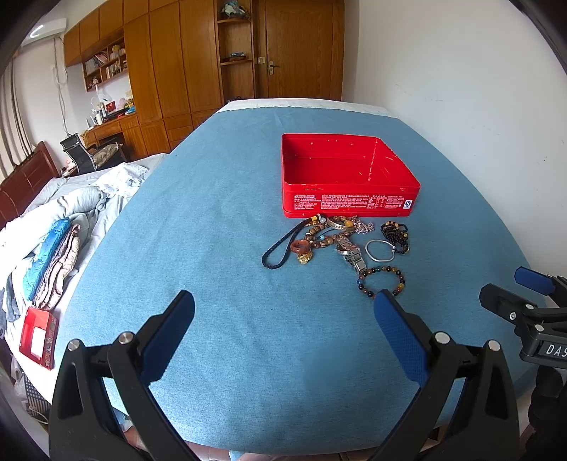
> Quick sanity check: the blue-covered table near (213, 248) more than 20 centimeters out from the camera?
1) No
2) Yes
2
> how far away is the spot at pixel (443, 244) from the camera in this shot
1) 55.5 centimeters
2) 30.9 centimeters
2
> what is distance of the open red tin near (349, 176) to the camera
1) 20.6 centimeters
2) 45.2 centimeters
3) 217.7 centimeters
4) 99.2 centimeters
2
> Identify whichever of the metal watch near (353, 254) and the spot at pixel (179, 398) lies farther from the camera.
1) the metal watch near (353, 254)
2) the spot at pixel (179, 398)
1
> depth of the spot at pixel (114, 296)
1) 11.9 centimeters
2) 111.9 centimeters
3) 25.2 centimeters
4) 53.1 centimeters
3
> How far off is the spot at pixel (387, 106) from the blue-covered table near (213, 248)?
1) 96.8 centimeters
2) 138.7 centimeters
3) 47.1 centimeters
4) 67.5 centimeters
2
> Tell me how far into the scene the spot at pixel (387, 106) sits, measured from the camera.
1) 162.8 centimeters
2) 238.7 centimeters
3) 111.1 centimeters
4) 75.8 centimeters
3
